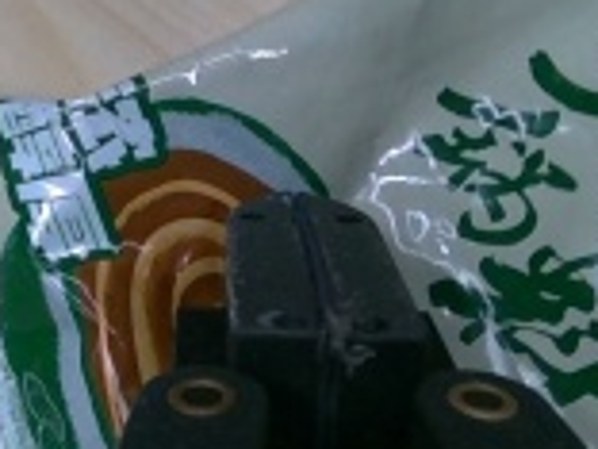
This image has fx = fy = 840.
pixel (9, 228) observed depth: 0.107 m
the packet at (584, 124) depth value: 0.130 m
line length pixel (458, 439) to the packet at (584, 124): 0.077 m
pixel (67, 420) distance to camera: 0.105 m
